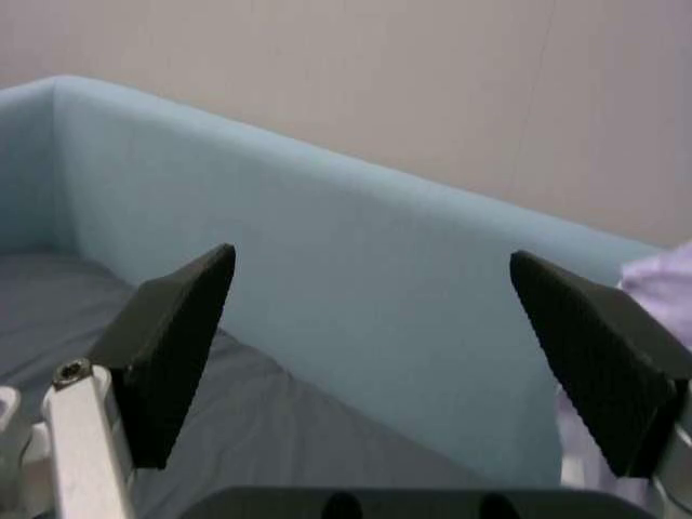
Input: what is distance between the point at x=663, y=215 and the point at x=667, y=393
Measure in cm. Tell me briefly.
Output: About 78.5 cm, straight-line.
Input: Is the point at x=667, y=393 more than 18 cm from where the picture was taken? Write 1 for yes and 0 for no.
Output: 0
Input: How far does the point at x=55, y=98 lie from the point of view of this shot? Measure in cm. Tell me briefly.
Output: Maybe 94.0 cm.
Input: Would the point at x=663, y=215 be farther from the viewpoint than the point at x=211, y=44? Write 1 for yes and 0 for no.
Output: 0
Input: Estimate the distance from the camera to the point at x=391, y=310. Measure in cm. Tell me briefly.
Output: It's 70.6 cm away.
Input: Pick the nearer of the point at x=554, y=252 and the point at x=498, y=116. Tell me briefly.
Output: Should be the point at x=554, y=252.
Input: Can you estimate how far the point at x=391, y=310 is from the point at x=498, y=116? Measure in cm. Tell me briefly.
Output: roughly 36.5 cm
